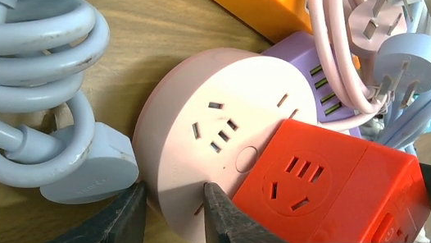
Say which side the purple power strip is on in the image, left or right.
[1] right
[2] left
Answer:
[1]
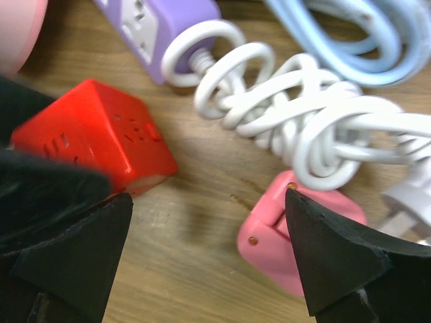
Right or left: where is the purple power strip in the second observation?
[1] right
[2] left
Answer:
[2]
